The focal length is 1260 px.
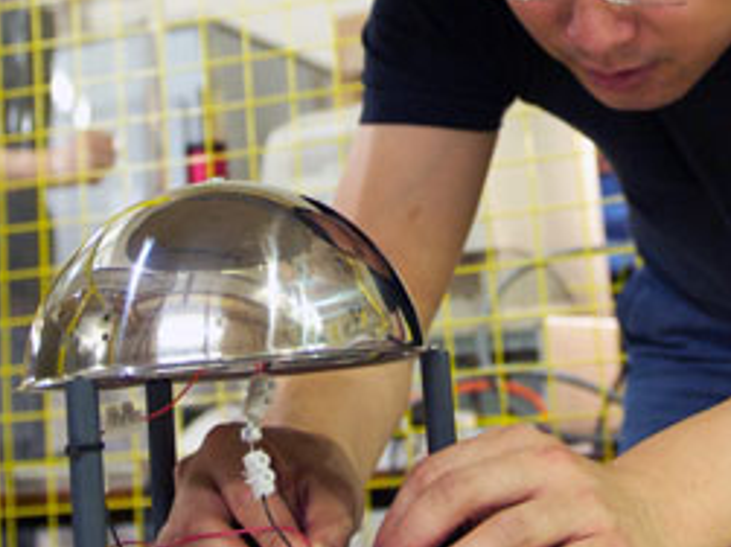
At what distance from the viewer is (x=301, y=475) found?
821 mm

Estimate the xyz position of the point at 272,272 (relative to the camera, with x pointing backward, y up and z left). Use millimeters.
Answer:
(-558, 1, 41)

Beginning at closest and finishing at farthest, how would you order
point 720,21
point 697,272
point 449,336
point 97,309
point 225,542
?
point 97,309 < point 225,542 < point 720,21 < point 697,272 < point 449,336

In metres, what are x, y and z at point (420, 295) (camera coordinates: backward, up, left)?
(-1.21, -0.02, -0.05)

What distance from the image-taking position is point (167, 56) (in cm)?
215

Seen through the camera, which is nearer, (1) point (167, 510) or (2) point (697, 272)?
(1) point (167, 510)

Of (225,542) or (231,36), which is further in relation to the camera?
(231,36)

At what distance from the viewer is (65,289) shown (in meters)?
0.60

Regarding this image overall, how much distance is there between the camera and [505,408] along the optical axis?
6.46 feet

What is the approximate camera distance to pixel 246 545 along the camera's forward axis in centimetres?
71

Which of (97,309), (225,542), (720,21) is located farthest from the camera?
(720,21)

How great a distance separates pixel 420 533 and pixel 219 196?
189mm

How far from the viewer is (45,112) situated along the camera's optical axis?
2.09m

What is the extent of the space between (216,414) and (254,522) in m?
1.35

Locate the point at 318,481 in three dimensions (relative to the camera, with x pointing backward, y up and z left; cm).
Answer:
(-81, -13, 3)

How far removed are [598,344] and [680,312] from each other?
30.0 inches

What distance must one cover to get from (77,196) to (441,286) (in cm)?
101

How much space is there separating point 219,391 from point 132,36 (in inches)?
23.9

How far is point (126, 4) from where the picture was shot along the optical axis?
6.95 feet

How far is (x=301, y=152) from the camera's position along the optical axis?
2027 millimetres

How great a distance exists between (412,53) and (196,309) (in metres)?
0.71

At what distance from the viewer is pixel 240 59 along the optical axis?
1.89 meters
